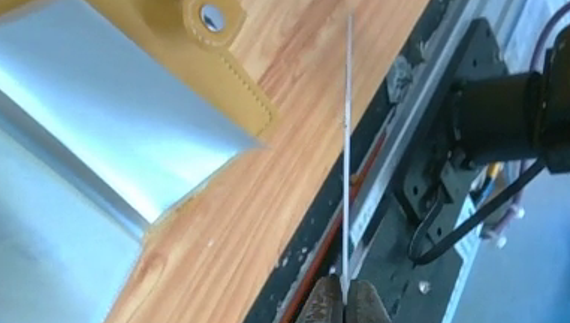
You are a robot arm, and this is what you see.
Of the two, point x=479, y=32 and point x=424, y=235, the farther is point x=479, y=32.
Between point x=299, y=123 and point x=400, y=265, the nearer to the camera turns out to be point x=299, y=123.
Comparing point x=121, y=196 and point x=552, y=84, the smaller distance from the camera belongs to point x=121, y=196.
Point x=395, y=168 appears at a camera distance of 417mm.
